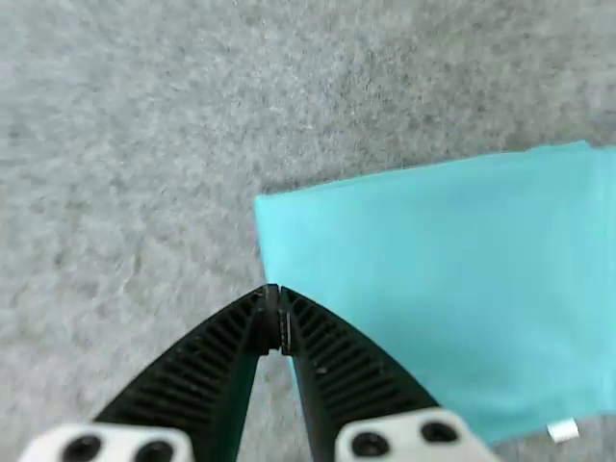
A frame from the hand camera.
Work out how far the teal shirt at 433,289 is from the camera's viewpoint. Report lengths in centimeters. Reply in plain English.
The teal shirt at 433,289 appears at a camera distance of 20.0 centimeters.

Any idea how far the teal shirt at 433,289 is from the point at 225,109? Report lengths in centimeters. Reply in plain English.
The estimated distance from the point at 225,109 to the teal shirt at 433,289 is 12.6 centimeters.

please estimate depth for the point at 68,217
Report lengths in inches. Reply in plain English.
The range from the camera to the point at 68,217 is 8.4 inches.

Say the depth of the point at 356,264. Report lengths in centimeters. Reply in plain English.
Seen from the camera, the point at 356,264 lies at a depth of 19.8 centimeters.

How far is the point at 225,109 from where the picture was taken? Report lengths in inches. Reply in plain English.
Looking through the camera, the point at 225,109 is about 8.0 inches away.

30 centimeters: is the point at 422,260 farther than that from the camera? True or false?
false

